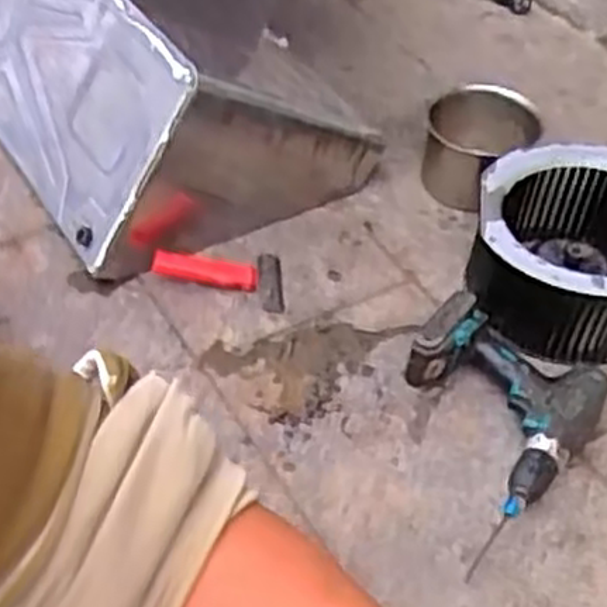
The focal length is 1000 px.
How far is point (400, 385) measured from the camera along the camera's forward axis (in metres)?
1.133

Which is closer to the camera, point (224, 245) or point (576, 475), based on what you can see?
point (576, 475)

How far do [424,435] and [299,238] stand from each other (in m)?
0.333

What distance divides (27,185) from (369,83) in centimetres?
57.1

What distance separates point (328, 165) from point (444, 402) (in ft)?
1.260

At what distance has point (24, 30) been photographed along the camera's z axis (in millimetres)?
1376

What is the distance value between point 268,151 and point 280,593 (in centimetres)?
106.9

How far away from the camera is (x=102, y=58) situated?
49.15 inches

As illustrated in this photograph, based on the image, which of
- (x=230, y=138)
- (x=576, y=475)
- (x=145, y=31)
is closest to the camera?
(x=576, y=475)

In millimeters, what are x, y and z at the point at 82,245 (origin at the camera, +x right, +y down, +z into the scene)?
(-273, -71, 1224)

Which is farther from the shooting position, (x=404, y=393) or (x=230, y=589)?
(x=404, y=393)

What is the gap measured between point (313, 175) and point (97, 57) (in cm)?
31.8

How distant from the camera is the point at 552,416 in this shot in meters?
1.065

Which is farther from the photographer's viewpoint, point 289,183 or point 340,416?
point 289,183

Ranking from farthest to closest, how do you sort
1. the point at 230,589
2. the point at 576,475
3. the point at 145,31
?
1. the point at 145,31
2. the point at 576,475
3. the point at 230,589

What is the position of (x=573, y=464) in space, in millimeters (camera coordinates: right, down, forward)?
(285, 171, 1073)

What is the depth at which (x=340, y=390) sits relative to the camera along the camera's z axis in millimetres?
1129

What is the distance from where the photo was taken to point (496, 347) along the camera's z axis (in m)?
1.119

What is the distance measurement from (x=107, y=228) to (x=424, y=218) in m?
0.416

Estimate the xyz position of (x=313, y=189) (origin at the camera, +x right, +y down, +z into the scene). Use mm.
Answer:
(12, -153, 1358)

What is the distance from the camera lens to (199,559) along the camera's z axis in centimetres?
31.5

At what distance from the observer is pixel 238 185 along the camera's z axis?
4.422 ft

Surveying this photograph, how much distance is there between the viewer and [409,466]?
1.071 meters
